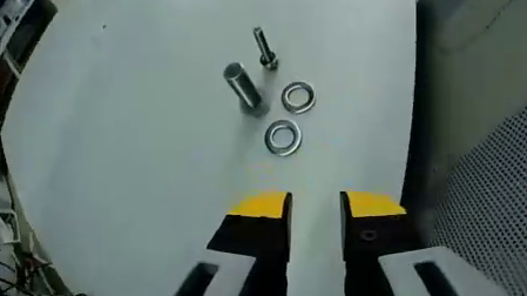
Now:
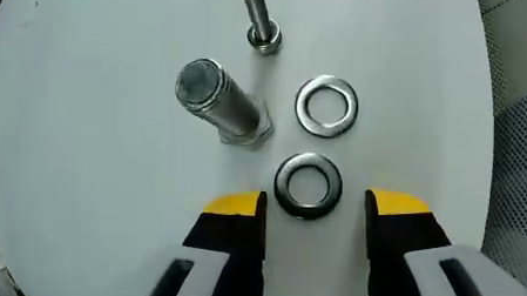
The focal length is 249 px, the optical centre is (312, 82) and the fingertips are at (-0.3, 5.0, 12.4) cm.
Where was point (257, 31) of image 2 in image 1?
[264, 57]
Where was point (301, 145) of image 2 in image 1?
[282, 116]
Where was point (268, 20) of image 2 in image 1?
[269, 51]
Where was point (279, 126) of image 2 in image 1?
[271, 105]
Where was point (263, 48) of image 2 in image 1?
[268, 65]
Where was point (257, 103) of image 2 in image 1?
[261, 93]
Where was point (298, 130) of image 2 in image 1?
[281, 108]
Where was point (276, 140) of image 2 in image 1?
[268, 113]
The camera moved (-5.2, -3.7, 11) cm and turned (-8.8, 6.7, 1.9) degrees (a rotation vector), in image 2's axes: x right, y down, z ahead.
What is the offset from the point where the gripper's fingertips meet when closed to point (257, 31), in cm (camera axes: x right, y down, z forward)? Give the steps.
Same point in image 1: (264, 57)
Lens distortion: small
Corrected for the turn = (264, 57) rotated by (8.8, -6.7, -1.9) degrees = (230, 18)
Shift in x = 230 - 257 = -27 px
Pixels from centre = 230 - 312 = -82 px
Depth = (focal length * move right - pixels from centre * move ahead) / shift = (249 * (-5.2) - (-82) * 11) / (-27) = (-1294.8 - (-902)) / (-27) = -392.8 / (-27) = 14.5 cm
Right of the camera = (x - centre x) * depth / focal length = (257 - 312) * 14.5 / 249 = -3.2 cm
Down from the camera = (y - centre y) * depth / focal length = (31 - 82) * 14.5 / 249 = -3.0 cm
Offset = (right, down, depth) - fingertips = (-3.2, -3.0, 14.5) - (-0.3, 5.0, 12.4) = (-2.9, -8.0, 2.1) cm
Between the fingers? no
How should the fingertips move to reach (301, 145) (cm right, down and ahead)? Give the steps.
Same point in image 1: (282, 116)
Lens distortion: small
Corrected for the turn = (282, 116) rotated by (8.8, -6.7, -1.9) degrees = (253, 79)
Shift in y = 79 - 145 = -66 px
Pixels from centre = 79 - 82 = -3 px
Depth = (focal length * move down - pixels from centre * move ahead) / shift = (249 * (-3.7) - (-3) * 11) / (-66) = (-921.3 - (-33)) / (-66) = -888.3 / (-66) = 13.5 cm
Right of the camera = (x - centre x) * depth / focal length = (301 - 312) * 13.5 / 249 = -0.6 cm
Down from the camera = (y - centre y) * depth / focal length = (145 - 82) * 13.5 / 249 = 3.4 cm
Offset = (right, down, depth) - fingertips = (-0.6, 3.4, 13.5) - (-0.3, 5.0, 12.4) = (-0.3, -1.6, 1.1) cm
Between the fingers? maybe
